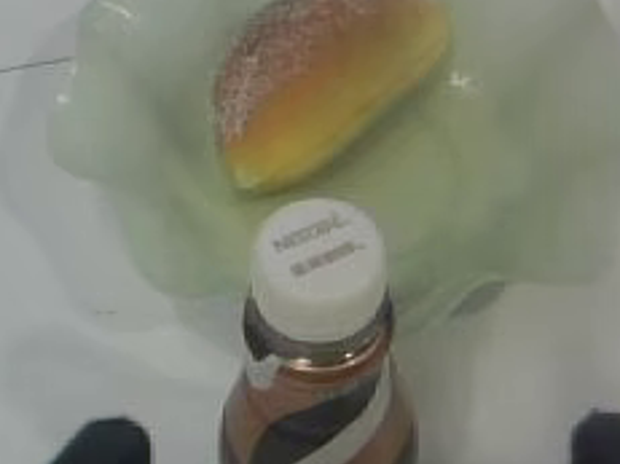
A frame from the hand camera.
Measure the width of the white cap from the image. 0.031 m.
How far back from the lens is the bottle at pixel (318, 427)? 0.333 m.
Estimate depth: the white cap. 0.301 m.
